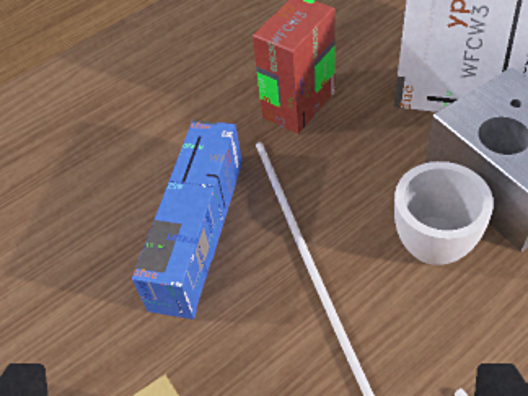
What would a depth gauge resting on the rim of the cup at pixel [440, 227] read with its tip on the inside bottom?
4 cm
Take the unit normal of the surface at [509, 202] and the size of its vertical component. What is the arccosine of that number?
90 degrees
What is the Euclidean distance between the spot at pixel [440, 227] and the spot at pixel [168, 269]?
16 cm
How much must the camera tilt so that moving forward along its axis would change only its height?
37 degrees
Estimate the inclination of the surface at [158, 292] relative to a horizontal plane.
90 degrees
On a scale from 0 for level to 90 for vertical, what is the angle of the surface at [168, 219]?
0 degrees
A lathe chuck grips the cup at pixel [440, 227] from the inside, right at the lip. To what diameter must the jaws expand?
4 cm
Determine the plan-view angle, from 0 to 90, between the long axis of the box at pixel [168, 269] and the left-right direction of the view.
77 degrees
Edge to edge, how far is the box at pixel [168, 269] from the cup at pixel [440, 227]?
10 cm
